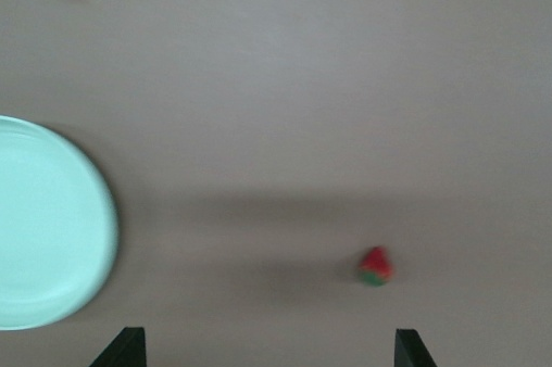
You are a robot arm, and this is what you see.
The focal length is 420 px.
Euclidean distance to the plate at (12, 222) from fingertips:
34.9 cm
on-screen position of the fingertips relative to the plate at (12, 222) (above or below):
below
